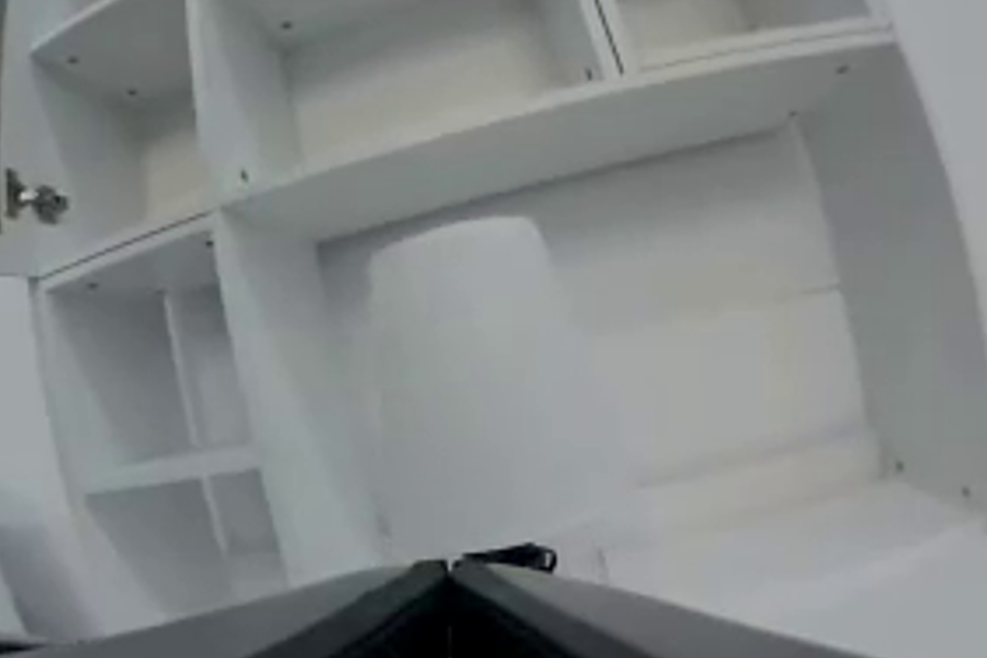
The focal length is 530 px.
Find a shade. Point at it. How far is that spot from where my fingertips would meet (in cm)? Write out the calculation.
Where the fingertips would meet: at (413, 566), depth ≈ 10.7 cm
Shade: at (498, 383), depth ≈ 28.7 cm
Forward = object depth - fingertip depth = 28.7 - 10.7 = 18.0 cm
Right of the fingertips ≈ 3.6 cm
Down from the fingertips ≈ -1.7 cm
Total distance = √(forward² + right² + down²) = √(18.0² + 3.6² + (-1.7)²) = 18.4 cm
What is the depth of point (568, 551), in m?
0.679
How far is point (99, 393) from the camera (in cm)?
62.1
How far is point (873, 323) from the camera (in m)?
0.585
